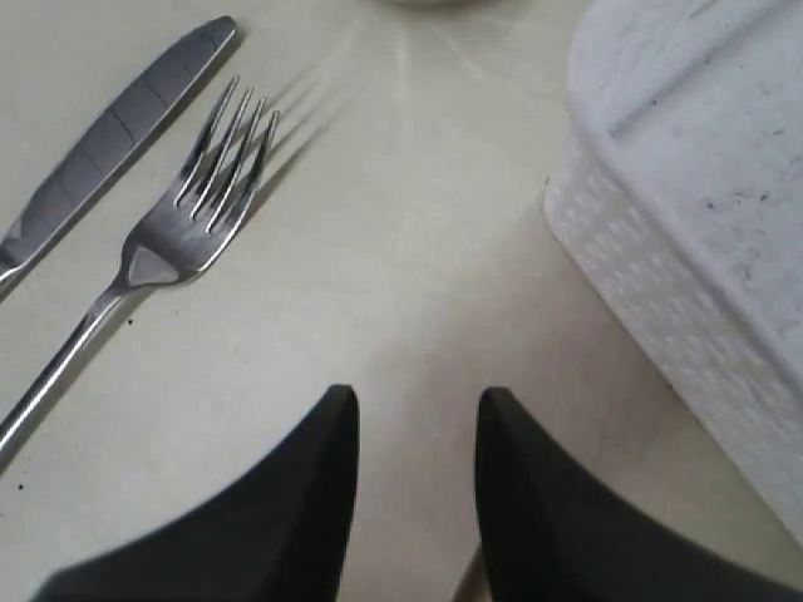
- you need to point at the knife at pixel (134,119) - up or down in your camera picture?
- up
- How far does the fork handle at pixel (20,420) sit to either side of the jaws?
- left by 11.3 centimeters
- left or right of the gripper, the knife at pixel (134,119)?
- left
- Along the approach axis, how far is the knife at pixel (134,119) ahead of the jaws?
- approximately 9.7 centimeters
- how far ahead along the gripper direction is the fork handle at pixel (20,420)
- approximately 5.9 centimeters
